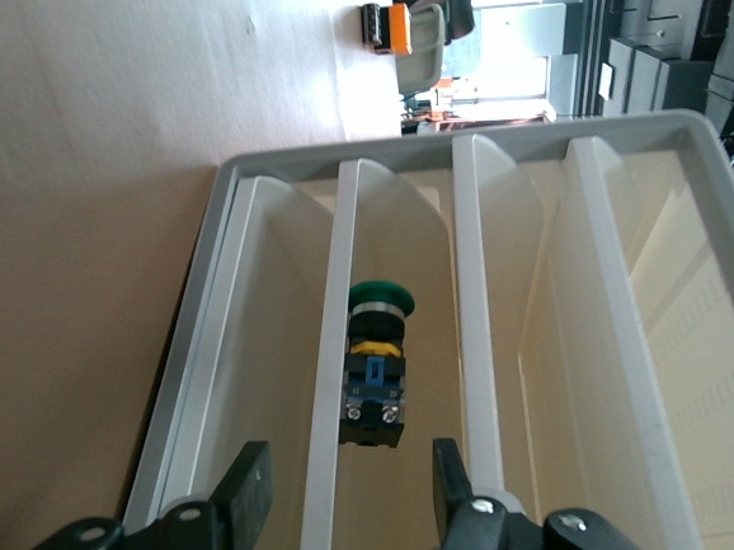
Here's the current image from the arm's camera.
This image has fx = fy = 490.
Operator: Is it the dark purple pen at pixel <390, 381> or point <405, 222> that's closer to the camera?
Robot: Not found
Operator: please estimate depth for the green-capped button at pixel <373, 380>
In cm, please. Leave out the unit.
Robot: 23.0
